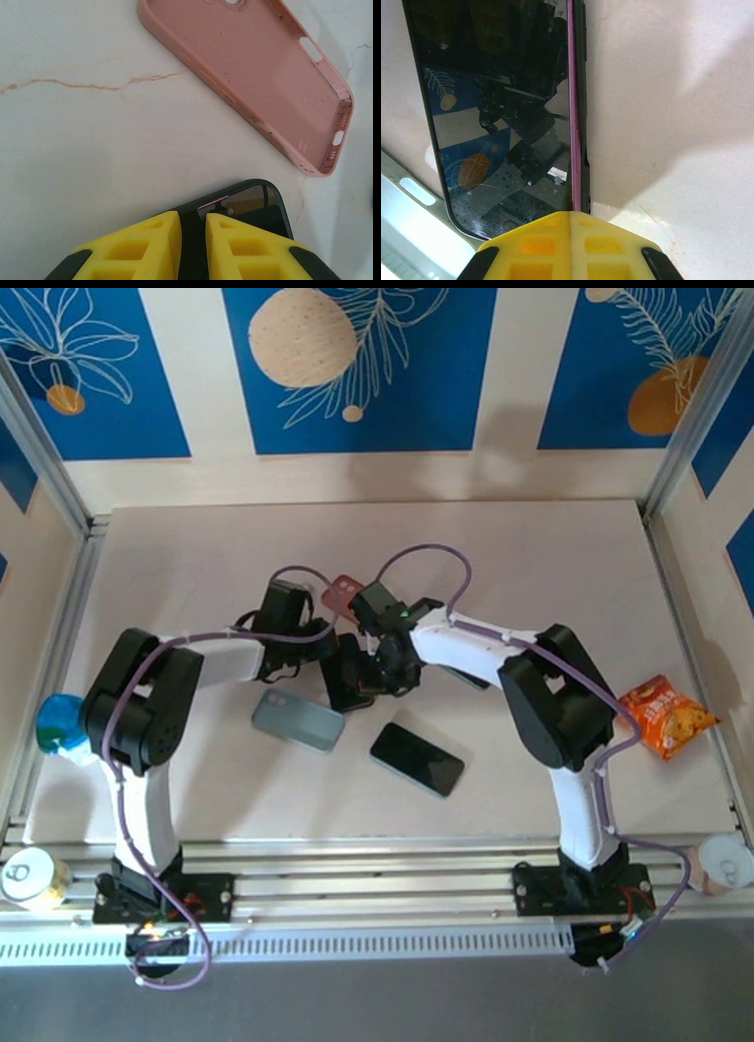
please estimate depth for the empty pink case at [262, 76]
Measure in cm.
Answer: 13.6 cm
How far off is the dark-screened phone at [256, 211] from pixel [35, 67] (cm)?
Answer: 11.5 cm
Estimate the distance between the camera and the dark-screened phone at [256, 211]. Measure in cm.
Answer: 11.4 cm
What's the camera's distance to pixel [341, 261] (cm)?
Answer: 15.0 cm
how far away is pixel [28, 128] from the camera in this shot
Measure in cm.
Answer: 8.3 cm
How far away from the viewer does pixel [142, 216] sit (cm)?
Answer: 9.7 cm
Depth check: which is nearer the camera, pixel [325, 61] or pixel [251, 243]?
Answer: pixel [251, 243]
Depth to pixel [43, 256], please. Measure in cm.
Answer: 8.1 cm
